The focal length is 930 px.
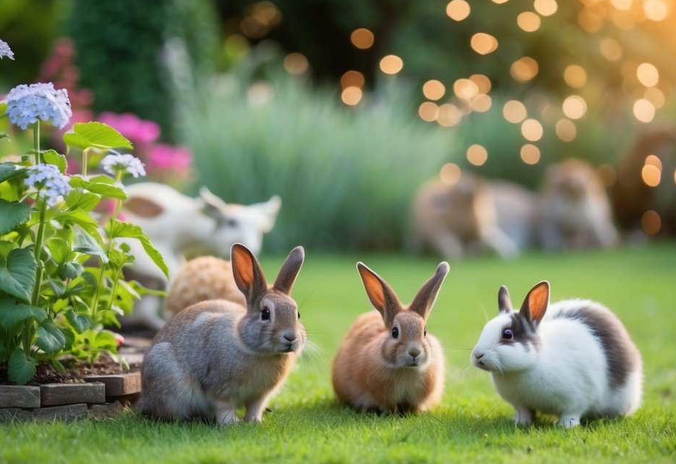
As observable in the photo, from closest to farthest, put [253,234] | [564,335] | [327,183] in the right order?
[564,335]
[253,234]
[327,183]

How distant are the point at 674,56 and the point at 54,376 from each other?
88.9ft

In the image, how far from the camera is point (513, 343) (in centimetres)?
395

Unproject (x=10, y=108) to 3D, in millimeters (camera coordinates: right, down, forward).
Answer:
(-1268, -479, 3590)

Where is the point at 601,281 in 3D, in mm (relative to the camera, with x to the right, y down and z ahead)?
(2796, 531, 9871)

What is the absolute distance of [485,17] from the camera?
2707cm

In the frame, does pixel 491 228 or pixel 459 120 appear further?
pixel 459 120

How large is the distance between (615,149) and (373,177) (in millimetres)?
5413

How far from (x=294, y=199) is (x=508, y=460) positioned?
9.44m

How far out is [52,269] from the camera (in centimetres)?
395

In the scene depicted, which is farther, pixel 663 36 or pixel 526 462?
pixel 663 36

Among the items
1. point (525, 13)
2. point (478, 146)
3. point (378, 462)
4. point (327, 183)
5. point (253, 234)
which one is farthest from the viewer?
point (525, 13)

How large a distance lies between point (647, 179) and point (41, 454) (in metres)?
13.4

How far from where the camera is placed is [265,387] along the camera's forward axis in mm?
3939

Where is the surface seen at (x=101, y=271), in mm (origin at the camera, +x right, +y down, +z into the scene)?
(-1064, 179, 4176)

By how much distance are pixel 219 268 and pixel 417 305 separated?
1415mm

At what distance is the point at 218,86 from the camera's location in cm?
1398

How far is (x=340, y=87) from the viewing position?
29.3 meters

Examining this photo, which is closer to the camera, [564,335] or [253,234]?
[564,335]

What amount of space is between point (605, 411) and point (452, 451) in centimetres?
109

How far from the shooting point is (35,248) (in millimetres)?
3843

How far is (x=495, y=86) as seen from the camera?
28.2 m

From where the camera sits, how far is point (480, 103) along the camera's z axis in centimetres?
1771
